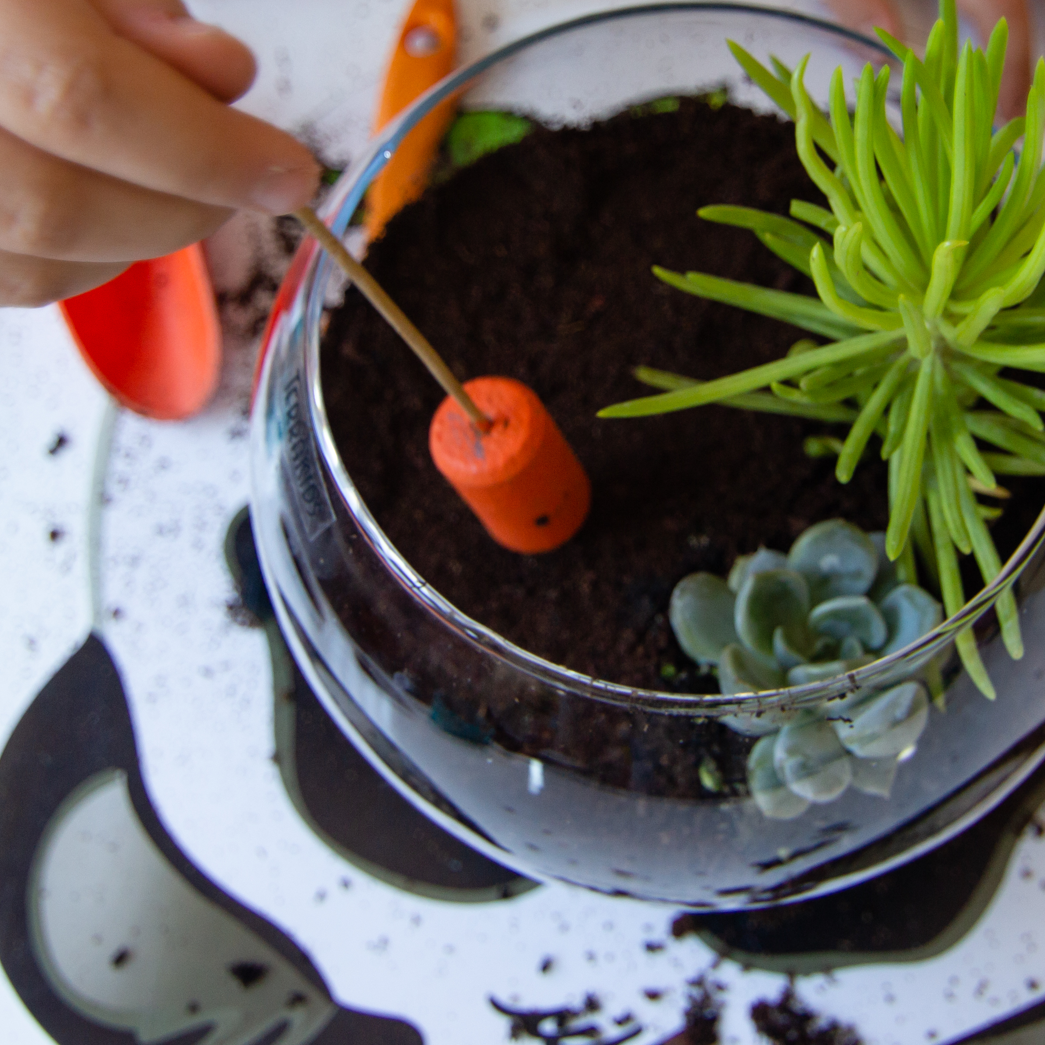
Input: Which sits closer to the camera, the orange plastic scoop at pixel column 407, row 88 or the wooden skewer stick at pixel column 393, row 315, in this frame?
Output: the wooden skewer stick
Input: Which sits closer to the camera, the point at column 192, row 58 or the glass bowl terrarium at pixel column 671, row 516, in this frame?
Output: the point at column 192, row 58
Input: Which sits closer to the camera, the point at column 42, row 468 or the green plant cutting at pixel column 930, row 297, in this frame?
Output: the green plant cutting at pixel column 930, row 297
